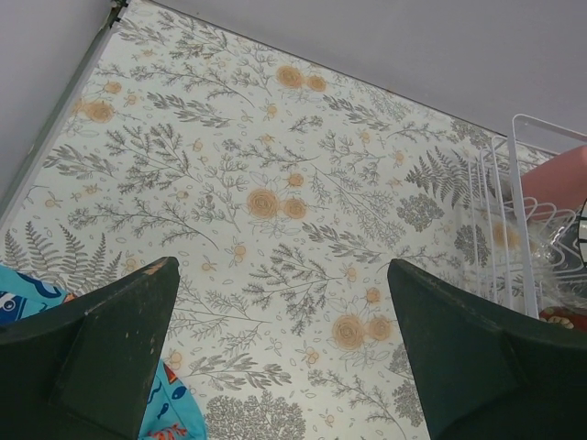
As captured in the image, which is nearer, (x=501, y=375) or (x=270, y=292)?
(x=501, y=375)

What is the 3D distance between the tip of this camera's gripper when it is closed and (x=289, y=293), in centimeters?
27.1

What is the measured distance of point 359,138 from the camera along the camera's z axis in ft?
1.678

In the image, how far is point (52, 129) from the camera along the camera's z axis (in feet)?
1.329

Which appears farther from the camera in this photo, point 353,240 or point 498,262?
point 498,262

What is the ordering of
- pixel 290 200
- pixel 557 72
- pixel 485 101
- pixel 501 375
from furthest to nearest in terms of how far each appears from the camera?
pixel 485 101 → pixel 557 72 → pixel 290 200 → pixel 501 375

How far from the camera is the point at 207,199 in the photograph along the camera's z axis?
0.424 metres

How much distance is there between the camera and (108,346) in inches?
3.65

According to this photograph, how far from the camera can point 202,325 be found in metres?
0.378

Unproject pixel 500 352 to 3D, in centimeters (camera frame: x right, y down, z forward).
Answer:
(4.4, 2.6, 7.3)

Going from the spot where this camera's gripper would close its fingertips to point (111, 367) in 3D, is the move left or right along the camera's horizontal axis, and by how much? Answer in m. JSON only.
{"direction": "left", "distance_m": 0.045}

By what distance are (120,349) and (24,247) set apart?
1.110 feet

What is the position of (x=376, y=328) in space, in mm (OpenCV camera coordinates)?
(107, 125, 427)

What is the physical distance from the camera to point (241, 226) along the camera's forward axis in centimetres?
42.4

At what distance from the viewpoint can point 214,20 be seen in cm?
51.9

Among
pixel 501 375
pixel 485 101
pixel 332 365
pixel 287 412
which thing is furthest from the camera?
pixel 485 101

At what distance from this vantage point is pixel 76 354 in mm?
78

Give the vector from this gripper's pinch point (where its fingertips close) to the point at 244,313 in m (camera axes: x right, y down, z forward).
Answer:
(-0.044, 0.081, 0.244)

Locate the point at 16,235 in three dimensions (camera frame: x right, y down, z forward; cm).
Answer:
(-27.3, 1.2, 36.0)

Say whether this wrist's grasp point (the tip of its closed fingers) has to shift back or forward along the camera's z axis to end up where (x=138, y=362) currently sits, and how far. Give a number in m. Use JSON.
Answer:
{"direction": "back", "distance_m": 0.038}

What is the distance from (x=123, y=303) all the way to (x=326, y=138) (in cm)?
43.1

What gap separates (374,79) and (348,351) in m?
0.407

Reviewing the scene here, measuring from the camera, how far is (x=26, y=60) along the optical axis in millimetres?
369

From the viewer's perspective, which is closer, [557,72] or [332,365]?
[332,365]

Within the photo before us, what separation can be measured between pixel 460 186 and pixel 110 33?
531 millimetres

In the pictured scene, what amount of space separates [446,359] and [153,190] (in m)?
0.377

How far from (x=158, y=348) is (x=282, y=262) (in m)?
0.297
